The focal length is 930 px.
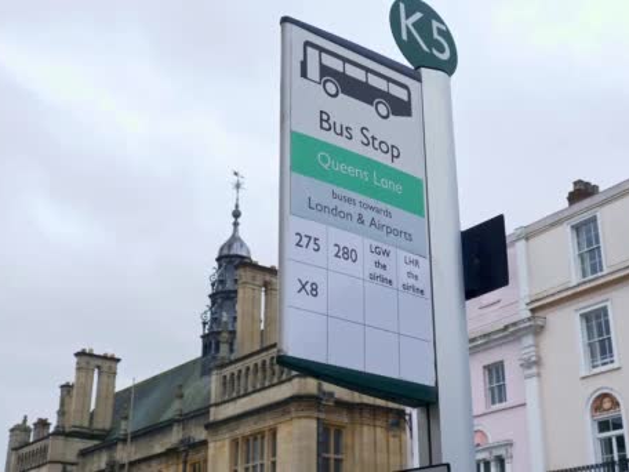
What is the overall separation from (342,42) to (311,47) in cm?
37

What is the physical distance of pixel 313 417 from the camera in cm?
3234

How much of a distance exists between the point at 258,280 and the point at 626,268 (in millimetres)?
18793

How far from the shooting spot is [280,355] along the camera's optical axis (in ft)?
22.3

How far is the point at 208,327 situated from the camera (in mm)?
59656

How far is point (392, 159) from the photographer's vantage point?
8.30m

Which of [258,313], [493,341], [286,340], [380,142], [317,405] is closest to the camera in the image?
[286,340]

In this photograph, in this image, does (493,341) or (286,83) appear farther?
(493,341)

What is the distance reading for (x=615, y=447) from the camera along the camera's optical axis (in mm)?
22359

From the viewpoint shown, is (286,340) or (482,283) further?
(482,283)

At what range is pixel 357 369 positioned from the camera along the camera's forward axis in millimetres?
7285

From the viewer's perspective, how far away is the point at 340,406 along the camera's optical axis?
109ft

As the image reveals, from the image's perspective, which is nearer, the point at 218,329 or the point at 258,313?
the point at 258,313

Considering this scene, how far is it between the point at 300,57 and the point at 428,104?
64.5 inches

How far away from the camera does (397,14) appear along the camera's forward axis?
29.4 feet

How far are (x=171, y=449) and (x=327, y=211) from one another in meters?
35.2

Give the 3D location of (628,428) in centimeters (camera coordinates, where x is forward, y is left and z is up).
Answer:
(2205, -742, -455)

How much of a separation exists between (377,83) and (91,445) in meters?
48.3

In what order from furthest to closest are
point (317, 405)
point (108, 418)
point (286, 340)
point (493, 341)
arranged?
point (108, 418) → point (317, 405) → point (493, 341) → point (286, 340)

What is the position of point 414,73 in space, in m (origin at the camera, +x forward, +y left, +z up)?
(8.86, -0.95, 1.54)

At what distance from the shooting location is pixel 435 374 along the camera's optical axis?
7773 millimetres

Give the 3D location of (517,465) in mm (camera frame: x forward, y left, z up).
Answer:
(24437, -5335, -6022)

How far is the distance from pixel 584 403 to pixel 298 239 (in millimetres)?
17763
